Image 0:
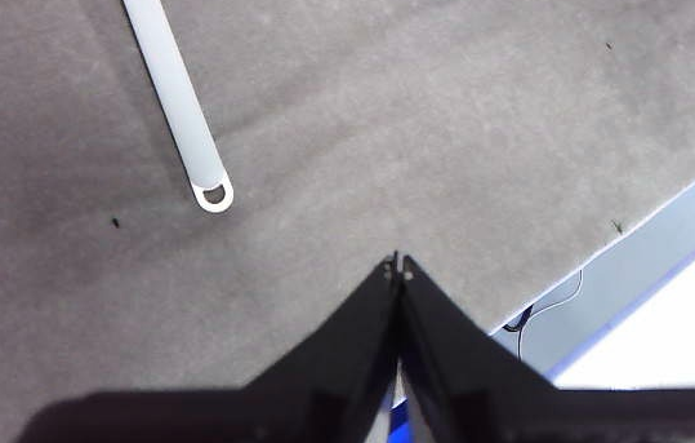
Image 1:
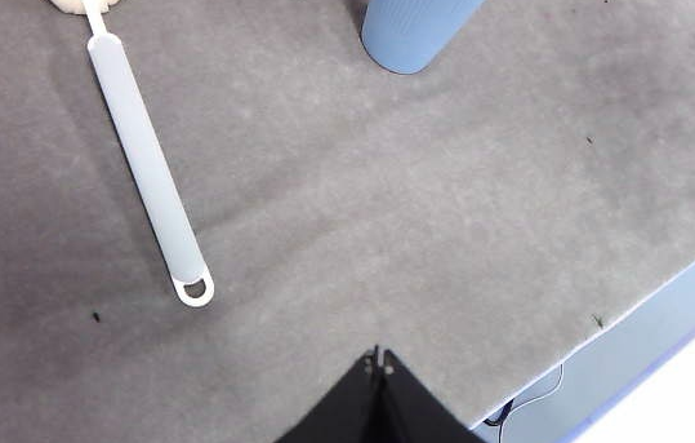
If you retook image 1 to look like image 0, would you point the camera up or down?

down

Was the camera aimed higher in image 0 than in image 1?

no

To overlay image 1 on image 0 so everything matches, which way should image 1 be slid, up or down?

up

